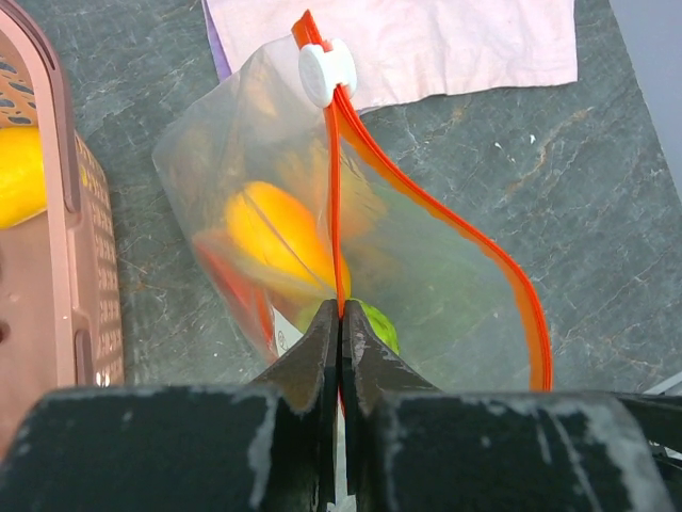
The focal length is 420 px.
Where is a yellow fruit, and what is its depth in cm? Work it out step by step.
Pixel: (22, 180)
Edges: (23, 127), (23, 221)
Apparent span = 221 - 127 = 94 px
Physical span: about 6.7 cm
Distance = focal length * physical span / apparent span = 420 * 6.7 / 94 = 29.9 cm
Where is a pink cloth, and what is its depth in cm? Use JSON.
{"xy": [416, 48], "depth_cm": 42.7}
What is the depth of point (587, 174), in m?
0.485
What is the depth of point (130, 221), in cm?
35.6
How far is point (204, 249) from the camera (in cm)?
35.7
